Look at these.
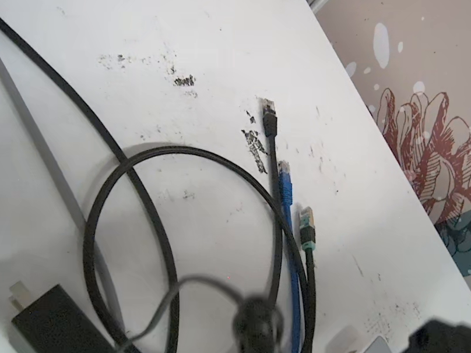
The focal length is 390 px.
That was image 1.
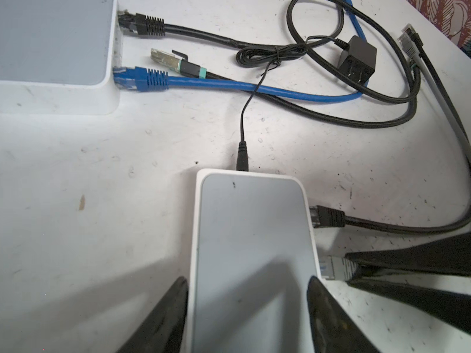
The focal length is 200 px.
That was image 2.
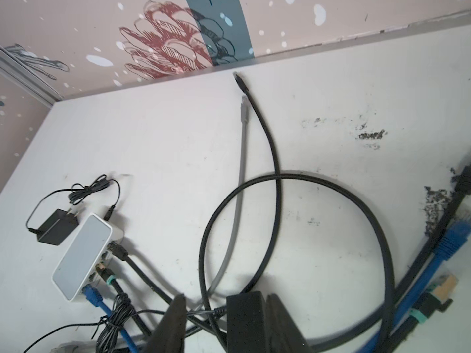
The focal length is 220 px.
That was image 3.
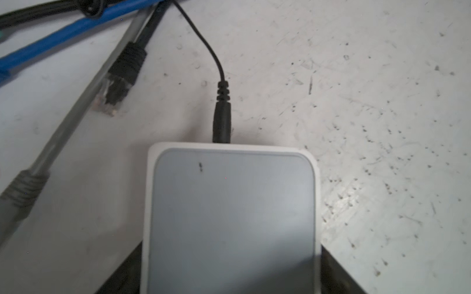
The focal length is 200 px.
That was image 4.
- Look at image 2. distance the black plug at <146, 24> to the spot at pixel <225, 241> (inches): 7
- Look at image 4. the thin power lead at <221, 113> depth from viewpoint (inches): 3
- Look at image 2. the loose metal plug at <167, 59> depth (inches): 6
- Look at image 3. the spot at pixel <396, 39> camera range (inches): 12
